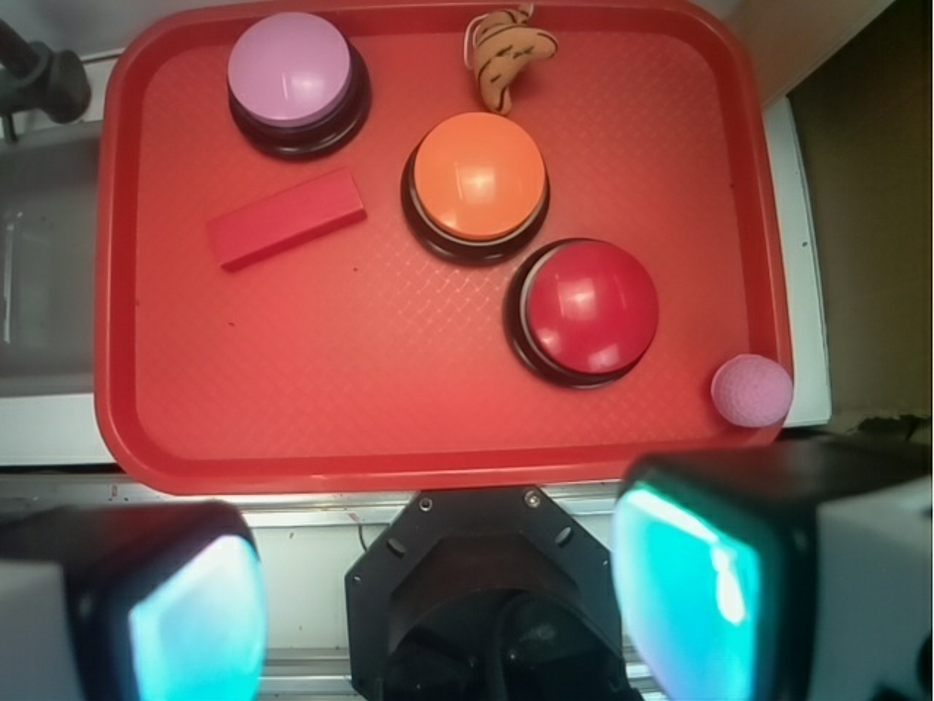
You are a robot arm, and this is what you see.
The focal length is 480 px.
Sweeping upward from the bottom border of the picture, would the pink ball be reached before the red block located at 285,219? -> Yes
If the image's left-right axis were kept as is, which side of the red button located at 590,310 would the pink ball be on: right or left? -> Right
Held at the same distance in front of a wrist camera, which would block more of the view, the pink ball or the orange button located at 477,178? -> The orange button
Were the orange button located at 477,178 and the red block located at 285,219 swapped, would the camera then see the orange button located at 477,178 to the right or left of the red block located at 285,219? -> Left
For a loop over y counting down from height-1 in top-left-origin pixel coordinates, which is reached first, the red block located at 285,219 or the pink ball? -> The pink ball
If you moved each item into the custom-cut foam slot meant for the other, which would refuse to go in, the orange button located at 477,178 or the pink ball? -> The orange button
